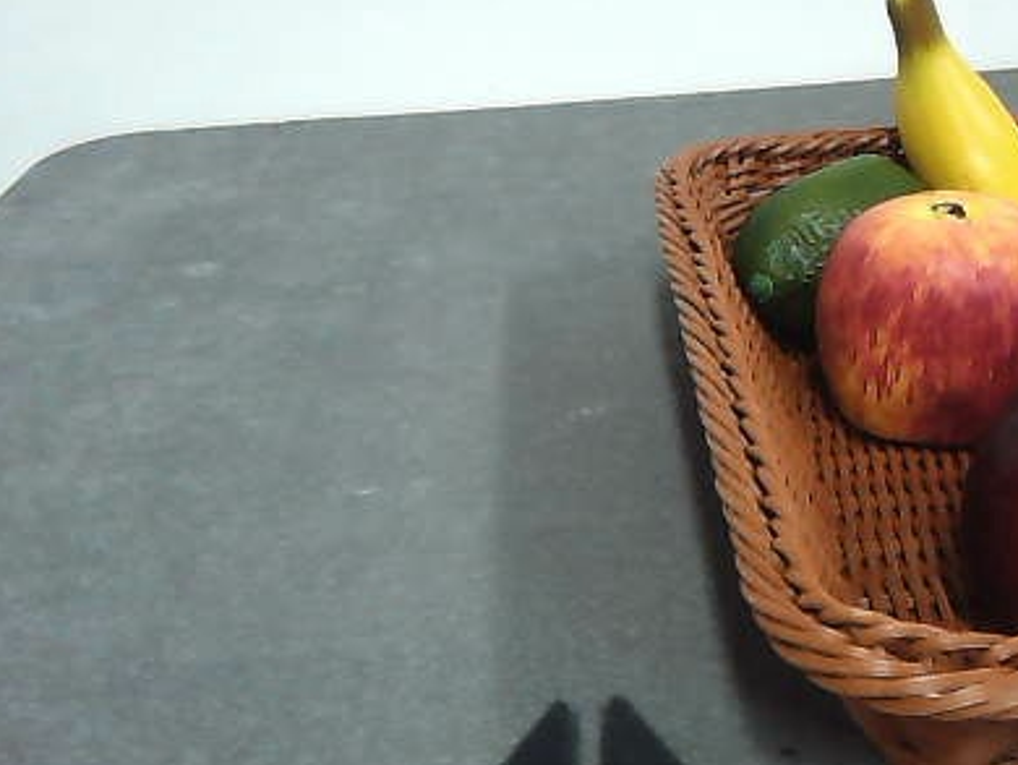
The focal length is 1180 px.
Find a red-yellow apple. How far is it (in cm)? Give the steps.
Pixel: (940, 304)
Edges: (940, 191), (940, 442)
Apparent size = 442 − 191 = 251 px
Real size ≈ 7.2 cm
Distance from the camera = focal length × real size ÷ apparent size = 1180 × 7.2 ÷ 251 = 33.8 cm
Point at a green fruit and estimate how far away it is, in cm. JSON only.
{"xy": [784, 246], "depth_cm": 38.5}
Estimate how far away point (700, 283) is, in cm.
34.8
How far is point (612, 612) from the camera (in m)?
0.317
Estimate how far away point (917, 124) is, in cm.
40.3
